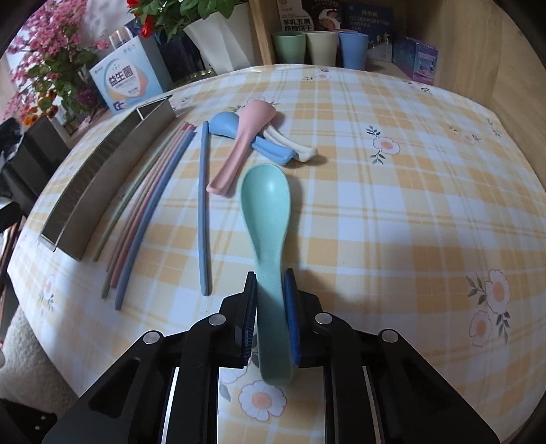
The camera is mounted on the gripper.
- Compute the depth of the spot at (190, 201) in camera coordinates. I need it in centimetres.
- ~18.0 centimetres
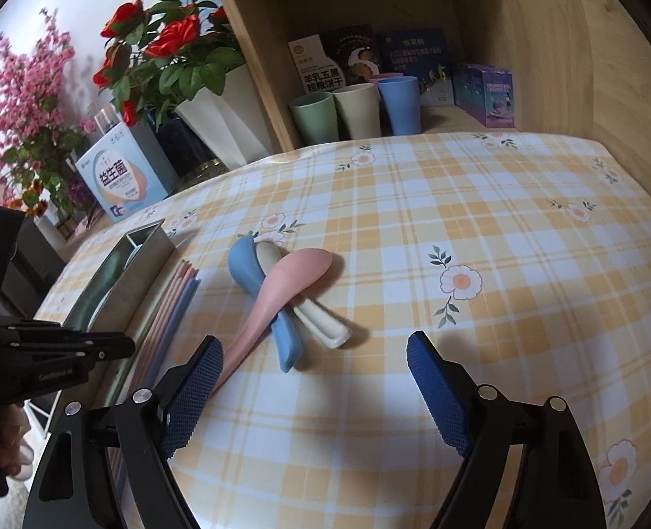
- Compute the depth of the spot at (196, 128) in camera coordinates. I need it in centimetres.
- ~37.1 centimetres
